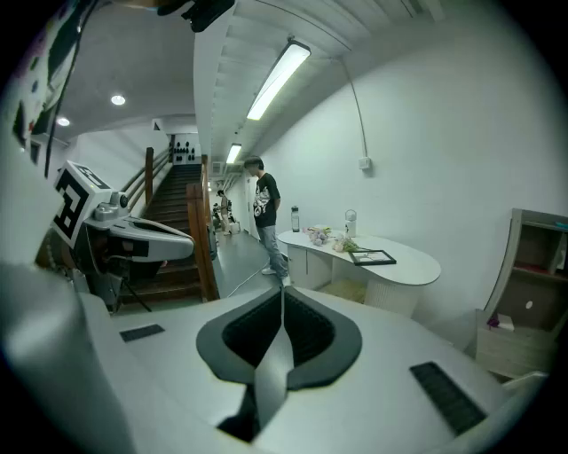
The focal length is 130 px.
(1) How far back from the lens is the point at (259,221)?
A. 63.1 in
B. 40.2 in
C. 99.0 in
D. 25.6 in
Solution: A.
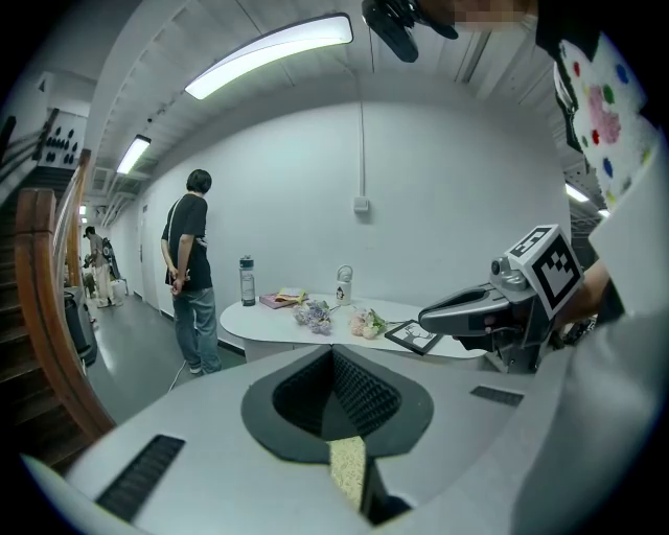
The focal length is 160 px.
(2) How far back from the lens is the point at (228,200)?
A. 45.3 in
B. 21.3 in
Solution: A.
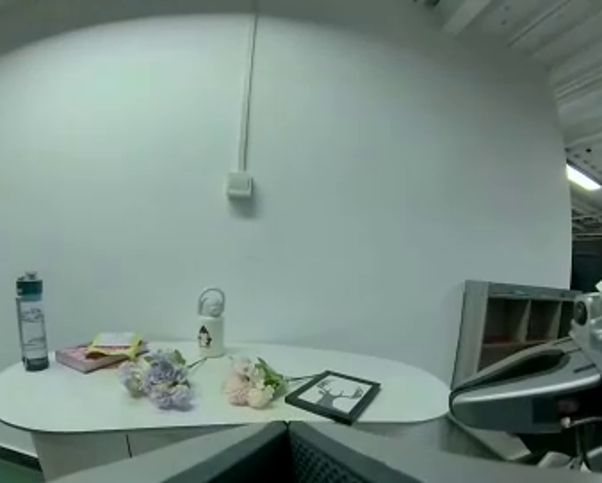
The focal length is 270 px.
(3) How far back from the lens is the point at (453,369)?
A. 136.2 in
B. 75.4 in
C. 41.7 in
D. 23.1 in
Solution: C.
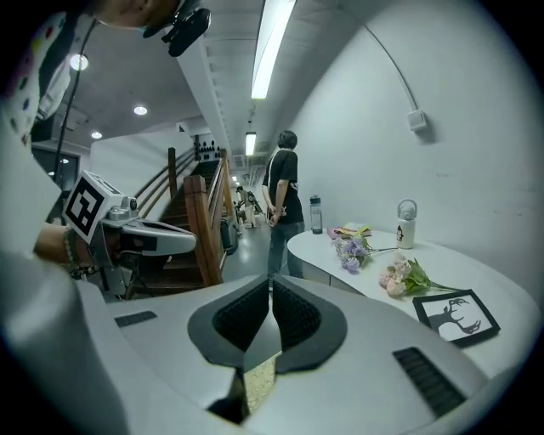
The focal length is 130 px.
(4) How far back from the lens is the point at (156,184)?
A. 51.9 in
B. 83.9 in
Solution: B.
